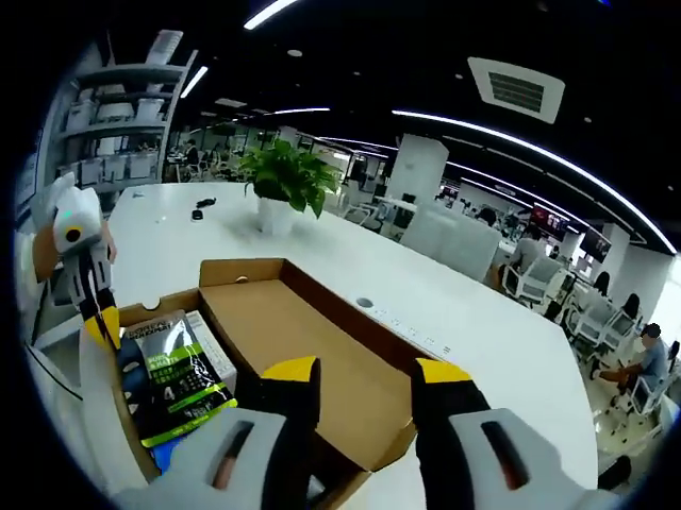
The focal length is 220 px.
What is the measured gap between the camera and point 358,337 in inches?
11.47

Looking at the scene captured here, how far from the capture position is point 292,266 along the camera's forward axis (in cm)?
35.7

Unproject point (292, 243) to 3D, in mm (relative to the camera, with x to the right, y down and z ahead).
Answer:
(-220, -51, 719)

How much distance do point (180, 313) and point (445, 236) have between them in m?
1.073

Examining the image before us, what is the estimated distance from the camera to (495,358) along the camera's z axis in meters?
0.408

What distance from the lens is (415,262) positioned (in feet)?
2.871

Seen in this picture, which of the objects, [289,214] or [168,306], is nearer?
[168,306]

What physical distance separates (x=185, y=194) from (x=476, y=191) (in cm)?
546.5

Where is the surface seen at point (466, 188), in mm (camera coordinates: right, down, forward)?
(2581, -1691, 4736)

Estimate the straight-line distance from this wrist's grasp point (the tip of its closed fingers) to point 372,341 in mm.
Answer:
163

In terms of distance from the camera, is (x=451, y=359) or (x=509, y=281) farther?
(x=509, y=281)

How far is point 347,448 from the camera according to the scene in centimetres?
12.6

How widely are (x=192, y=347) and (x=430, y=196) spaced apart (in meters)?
5.559

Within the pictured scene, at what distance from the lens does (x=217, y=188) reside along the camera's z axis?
1.258 m

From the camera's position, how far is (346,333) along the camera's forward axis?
300 mm

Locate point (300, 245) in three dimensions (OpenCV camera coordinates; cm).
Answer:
(-19.2, -4.4, 72.4)

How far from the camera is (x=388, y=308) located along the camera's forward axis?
1.679ft

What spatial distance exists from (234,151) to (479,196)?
5986 millimetres

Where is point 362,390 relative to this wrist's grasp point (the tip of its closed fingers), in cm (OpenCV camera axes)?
(-0.7, 8.0, 7.5)

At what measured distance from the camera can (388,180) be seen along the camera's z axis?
17.000ft

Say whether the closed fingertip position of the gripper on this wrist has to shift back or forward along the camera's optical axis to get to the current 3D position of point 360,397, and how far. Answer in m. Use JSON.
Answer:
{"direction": "forward", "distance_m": 0.063}

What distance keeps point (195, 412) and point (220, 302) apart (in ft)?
0.481

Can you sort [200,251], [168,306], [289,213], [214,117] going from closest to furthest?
[168,306], [200,251], [289,213], [214,117]

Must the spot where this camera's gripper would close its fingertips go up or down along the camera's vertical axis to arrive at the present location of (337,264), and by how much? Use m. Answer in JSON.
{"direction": "up", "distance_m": 0.041}

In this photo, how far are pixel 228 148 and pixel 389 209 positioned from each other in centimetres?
414.4

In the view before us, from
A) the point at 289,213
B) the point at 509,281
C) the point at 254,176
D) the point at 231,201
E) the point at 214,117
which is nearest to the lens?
the point at 254,176
